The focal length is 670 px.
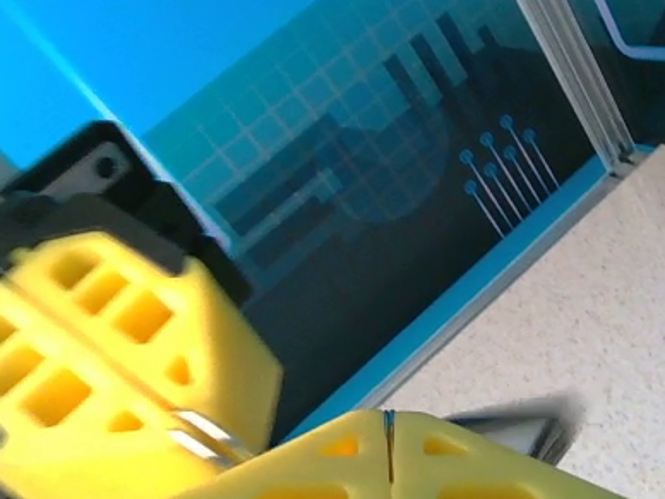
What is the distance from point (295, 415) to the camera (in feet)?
2.968

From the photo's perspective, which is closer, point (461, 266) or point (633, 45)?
point (633, 45)

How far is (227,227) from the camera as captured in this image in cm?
79.5

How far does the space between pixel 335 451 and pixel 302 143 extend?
0.728m

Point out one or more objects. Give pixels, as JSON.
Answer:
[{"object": "key", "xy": [518, 427]}]

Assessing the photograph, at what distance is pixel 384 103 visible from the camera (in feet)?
2.659

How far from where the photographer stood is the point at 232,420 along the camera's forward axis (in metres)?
0.118

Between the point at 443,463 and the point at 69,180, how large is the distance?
0.456ft

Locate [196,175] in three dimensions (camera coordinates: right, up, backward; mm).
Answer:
(-152, 84, -764)

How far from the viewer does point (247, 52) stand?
0.739 metres

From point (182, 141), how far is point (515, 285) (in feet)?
1.424

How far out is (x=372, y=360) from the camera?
2.990 ft

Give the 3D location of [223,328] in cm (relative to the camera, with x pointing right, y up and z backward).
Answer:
(-2.0, -1.5, -13.0)

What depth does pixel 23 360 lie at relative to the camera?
0.132 meters

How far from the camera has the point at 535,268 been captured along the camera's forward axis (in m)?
0.832

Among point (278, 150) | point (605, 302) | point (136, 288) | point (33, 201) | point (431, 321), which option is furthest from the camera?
point (431, 321)

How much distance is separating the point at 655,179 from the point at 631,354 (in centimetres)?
27.3
